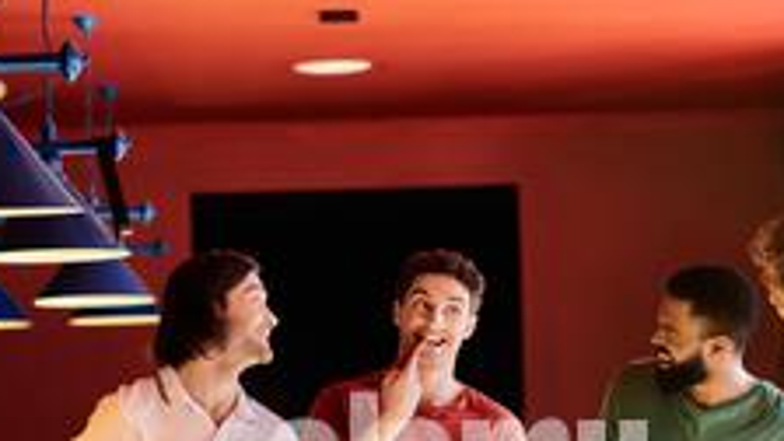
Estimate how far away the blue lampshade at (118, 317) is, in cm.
871.9
